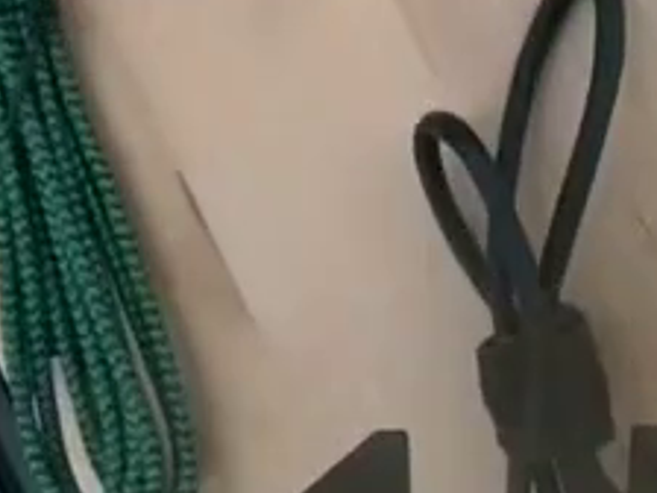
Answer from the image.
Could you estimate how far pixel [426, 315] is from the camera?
14.7 cm
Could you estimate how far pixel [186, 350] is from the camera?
16.9 cm
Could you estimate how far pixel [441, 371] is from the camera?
14.7 cm
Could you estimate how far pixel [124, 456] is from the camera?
16.5 cm
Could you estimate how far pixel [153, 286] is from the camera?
17.0 cm
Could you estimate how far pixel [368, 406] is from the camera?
15.3 cm
